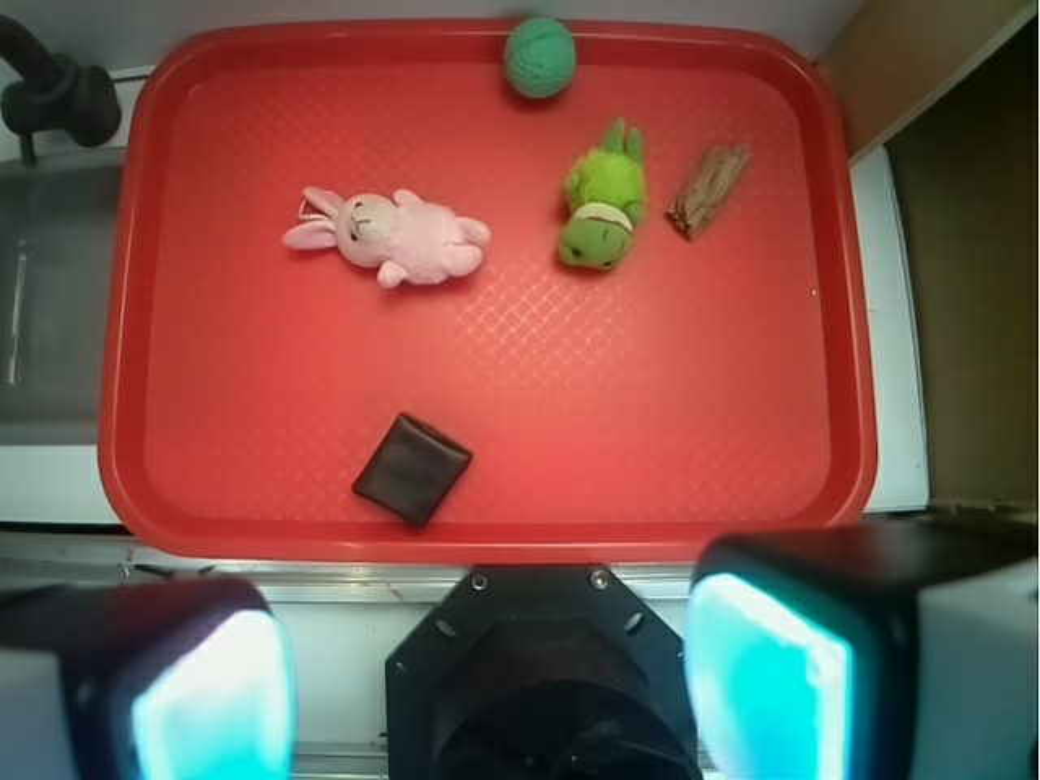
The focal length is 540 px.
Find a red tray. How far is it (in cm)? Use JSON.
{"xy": [683, 423], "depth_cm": 28.8}
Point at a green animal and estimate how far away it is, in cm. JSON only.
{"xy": [603, 216], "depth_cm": 26.1}
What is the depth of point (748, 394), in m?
0.290
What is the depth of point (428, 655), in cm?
25.5
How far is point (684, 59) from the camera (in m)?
0.303
